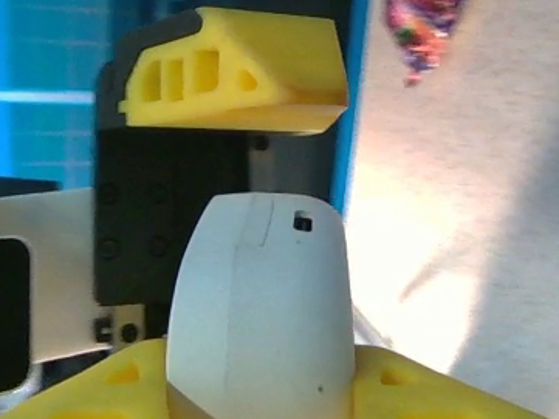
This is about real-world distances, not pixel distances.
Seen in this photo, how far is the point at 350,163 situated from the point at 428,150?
0.623ft

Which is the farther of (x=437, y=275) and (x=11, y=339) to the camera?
(x=437, y=275)

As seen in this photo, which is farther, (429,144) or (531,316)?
(429,144)

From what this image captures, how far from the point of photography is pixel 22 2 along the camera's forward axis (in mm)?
646

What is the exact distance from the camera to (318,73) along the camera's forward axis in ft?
0.42

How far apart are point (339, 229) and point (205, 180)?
3.75 inches

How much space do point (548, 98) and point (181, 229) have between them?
346 mm

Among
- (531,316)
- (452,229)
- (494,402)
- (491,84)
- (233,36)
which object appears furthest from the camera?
(452,229)

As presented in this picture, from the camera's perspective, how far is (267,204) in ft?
0.32

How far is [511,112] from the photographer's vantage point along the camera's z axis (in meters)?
0.47

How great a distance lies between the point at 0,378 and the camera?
0.515 feet

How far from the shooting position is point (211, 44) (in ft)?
0.43

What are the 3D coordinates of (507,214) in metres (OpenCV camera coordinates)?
(0.178, 0.003, 0.481)

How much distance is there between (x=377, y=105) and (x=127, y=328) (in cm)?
54.6

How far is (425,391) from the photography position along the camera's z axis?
0.08m

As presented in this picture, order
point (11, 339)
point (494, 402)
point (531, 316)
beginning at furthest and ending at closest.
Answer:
point (531, 316), point (11, 339), point (494, 402)

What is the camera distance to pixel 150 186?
180 mm

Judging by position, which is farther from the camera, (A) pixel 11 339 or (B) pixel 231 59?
(A) pixel 11 339

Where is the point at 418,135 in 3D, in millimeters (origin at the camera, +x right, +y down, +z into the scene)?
(138, -75, 603)

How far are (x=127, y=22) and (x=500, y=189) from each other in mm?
452

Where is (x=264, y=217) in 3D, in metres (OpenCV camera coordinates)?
(-0.002, 0.001, 0.096)

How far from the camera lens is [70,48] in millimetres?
677

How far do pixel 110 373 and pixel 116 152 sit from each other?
10.5 cm
